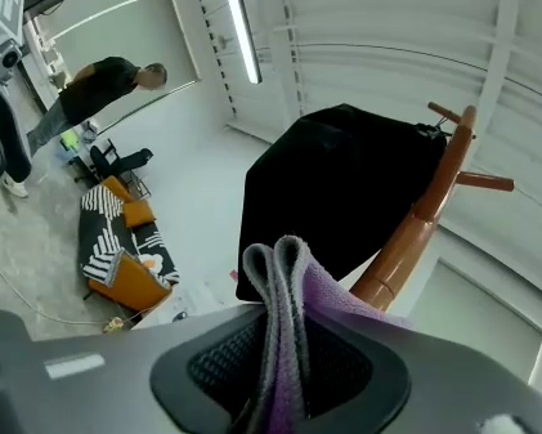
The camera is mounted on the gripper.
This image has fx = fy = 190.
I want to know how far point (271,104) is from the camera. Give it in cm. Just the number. 255.6
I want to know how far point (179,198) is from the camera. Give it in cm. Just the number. 252.1
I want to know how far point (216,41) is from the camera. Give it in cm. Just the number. 247.2
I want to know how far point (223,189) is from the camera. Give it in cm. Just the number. 245.3
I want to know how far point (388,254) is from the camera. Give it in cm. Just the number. 14.2
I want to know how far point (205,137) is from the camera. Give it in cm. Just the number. 349.4
